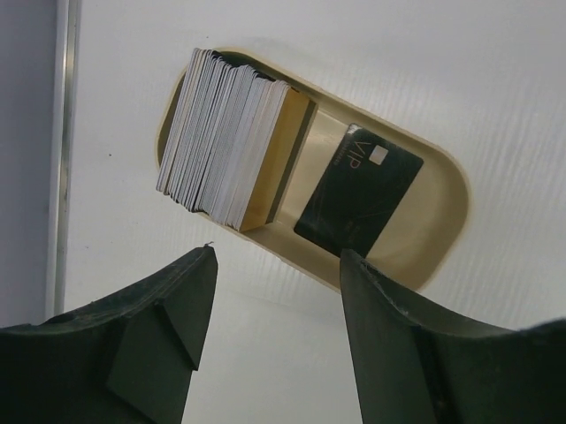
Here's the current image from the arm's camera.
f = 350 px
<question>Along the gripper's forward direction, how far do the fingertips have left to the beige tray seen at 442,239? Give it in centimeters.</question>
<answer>About 5.1 cm</answer>
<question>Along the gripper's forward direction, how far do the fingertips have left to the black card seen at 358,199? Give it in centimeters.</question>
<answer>About 7.6 cm</answer>
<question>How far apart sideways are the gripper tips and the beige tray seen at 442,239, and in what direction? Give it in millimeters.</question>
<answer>107 mm to the right</answer>
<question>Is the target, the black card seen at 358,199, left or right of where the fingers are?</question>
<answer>Right</answer>
